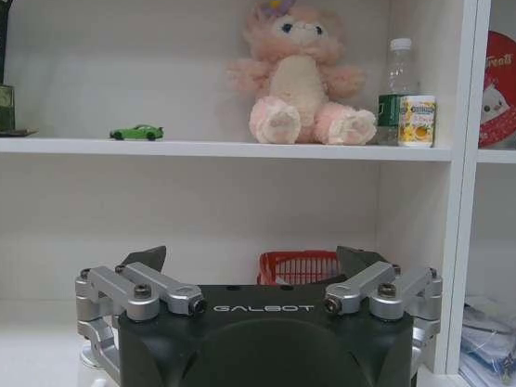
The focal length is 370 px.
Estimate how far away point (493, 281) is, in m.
0.796
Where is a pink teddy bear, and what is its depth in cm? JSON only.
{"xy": [292, 75], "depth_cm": 62.3}
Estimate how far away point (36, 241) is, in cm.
75.7
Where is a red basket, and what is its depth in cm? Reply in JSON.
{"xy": [282, 266], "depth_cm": 76.4}
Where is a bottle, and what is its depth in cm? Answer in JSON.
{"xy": [402, 83], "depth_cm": 60.2}
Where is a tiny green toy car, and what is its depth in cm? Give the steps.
Position in the image: (142, 131)
Endpoints: (111, 131), (162, 133)
Apparent size = sqrt((162 - 111)**2 + (133 - 131)**2) = 51 px
Actual size ~ 7.8 cm
Distance = focal length * actual size / apparent size = 370 * 7.8 / 51 = 56.6 cm
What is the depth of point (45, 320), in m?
0.684
